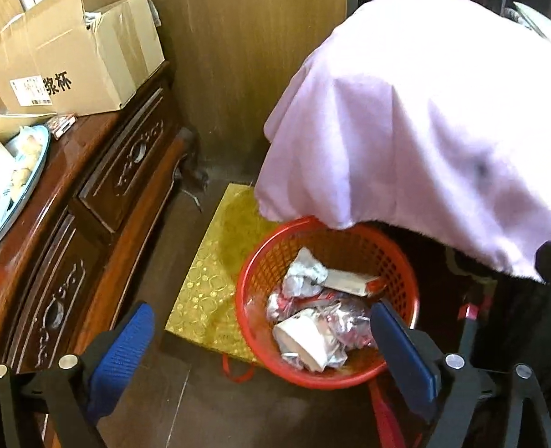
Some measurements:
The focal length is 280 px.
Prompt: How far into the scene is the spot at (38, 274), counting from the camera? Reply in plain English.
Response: That's 11.6 inches.

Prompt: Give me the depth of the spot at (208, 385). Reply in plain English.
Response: 21.4 inches from the camera.

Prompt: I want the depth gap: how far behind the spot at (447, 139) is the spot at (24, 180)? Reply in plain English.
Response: Roughly 3.5 inches.

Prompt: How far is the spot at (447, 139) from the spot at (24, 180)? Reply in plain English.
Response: About 21.7 inches apart.

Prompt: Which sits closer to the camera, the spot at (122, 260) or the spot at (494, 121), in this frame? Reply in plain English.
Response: The spot at (494, 121) is nearer the lens.

